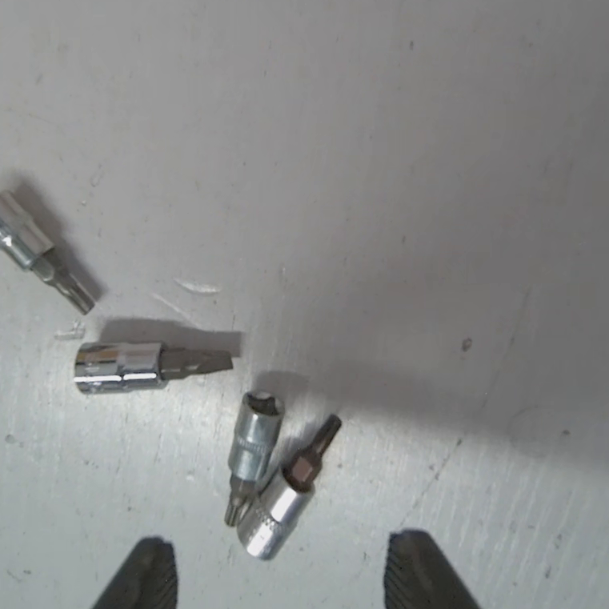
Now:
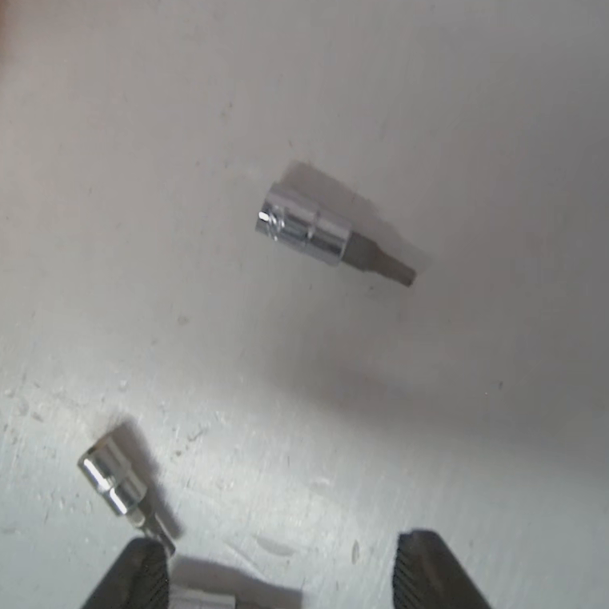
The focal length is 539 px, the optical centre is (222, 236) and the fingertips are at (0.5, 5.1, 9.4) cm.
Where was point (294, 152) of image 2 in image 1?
out of view
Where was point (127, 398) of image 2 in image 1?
[22, 151]
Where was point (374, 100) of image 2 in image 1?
out of view
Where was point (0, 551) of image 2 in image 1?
out of view
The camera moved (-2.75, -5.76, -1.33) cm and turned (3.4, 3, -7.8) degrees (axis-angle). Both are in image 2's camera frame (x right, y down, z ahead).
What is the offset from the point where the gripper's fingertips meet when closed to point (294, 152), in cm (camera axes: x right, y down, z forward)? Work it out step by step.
In image 1: out of view, so can't triangulate
Estimated depth ≈ 12.9 cm
Right of the camera = (x − centre x) × depth ÷ focal length = (294 − 222) × 12.9 ÷ 539 = 1.7 cm
Down from the camera = (y − centre y) × depth ÷ focal length = (152 − 236) × 12.9 ÷ 539 = -2.0 cm
Offset = (right, down, depth) − fingertips = (1.7, -2.0, 12.9) − (0.5, 5.1, 9.4) = (1.2, -7.1, 3.5) cm
Between the fingers? no
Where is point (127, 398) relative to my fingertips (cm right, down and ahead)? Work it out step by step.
In image 1: (22, 151)
Lens distortion: small
Corrected for the turn = (22, 151) rotated by (-3.4, -3, 7.8) degrees = (3, 154)
Disparity in y = 154 − 398 = -244 px
Pixels from centre = 154 − 236 = -82 px
Depth = (focal length × move down − pixels from centre × move ahead) ÷ disparity = (539 × (-5.76) − (-82) × (-1.33)) ÷ (-244) = (-3104.64 − 109.06) ÷ (-244) = -3213.7 ÷ (-244) = 13.2 cm
Right of the camera ≈ -2.3 cm
Down from the camera ≈ 3.7 cm
Offset = (right, down, depth) − fingertips = (-2.3, 3.7, 13.2) − (0.5, 5.1, 9.4) = (-2.8, -1.4, 3.8) cm
Between the fingers? no
